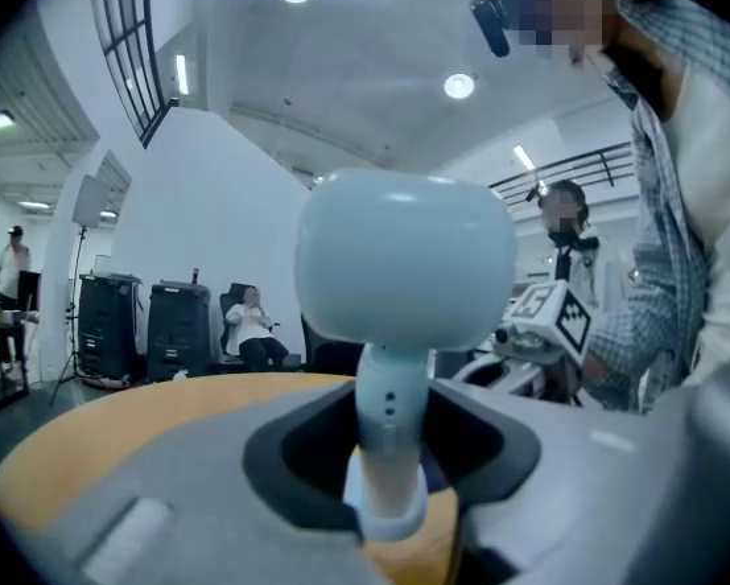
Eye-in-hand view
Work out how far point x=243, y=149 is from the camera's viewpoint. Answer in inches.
83.9 inches
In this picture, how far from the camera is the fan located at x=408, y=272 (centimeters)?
6.3 centimeters
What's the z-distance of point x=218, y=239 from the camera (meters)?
2.065 meters
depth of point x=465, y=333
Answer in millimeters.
70 millimeters
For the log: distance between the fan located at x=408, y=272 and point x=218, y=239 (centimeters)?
274.1 centimeters
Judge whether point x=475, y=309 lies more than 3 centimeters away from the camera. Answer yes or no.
yes
